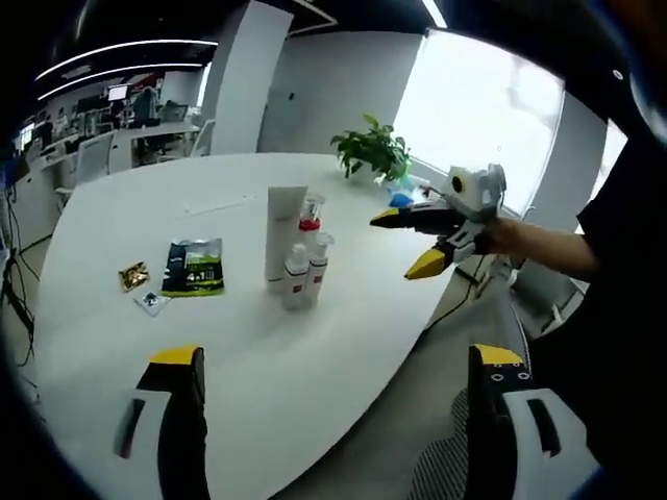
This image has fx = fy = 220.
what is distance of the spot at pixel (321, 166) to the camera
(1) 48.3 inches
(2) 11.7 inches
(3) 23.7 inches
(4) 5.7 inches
(1)
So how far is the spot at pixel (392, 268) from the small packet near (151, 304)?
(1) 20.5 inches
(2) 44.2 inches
(1)
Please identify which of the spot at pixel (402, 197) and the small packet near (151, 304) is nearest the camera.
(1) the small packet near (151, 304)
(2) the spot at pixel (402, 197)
(1)
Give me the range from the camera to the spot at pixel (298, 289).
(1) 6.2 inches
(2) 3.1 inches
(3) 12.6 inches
(3)
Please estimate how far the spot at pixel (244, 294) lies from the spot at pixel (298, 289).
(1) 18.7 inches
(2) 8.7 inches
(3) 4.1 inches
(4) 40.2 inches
(3)
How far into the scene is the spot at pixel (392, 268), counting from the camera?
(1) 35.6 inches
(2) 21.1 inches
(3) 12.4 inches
(2)
